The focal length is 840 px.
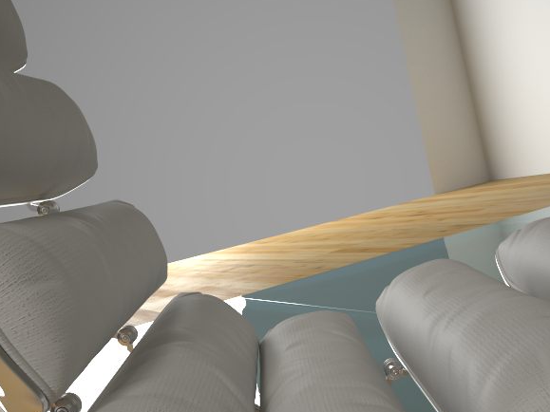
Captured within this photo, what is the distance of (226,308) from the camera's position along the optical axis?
0.92 metres

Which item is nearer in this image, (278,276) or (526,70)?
(278,276)

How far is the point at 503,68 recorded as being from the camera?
23.7 ft

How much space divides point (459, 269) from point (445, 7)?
23.4 feet

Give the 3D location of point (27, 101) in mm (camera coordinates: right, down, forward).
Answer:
(-214, -91, 733)

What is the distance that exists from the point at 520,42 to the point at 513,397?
691cm

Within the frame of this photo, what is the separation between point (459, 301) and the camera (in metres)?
0.74

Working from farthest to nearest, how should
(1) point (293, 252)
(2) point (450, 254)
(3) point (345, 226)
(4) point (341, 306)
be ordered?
(3) point (345, 226) > (1) point (293, 252) > (2) point (450, 254) > (4) point (341, 306)

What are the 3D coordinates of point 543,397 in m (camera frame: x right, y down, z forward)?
(0.17, 0.12, 0.52)

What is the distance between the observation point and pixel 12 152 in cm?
68

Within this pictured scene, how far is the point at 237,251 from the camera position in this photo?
613 cm

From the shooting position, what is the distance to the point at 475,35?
747 cm

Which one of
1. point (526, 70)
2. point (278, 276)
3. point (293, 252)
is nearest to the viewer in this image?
point (278, 276)

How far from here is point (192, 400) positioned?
57 cm

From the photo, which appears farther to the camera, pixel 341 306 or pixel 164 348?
pixel 341 306

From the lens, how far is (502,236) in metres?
3.80

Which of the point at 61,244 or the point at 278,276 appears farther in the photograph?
the point at 278,276

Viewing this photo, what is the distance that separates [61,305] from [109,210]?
33 cm

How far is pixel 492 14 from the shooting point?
284 inches

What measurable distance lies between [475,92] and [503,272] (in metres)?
6.89

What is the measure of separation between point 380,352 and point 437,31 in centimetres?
586

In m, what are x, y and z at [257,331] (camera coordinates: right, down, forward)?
(-0.06, 0.42, 2.84)

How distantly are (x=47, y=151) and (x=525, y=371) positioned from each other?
0.47 m
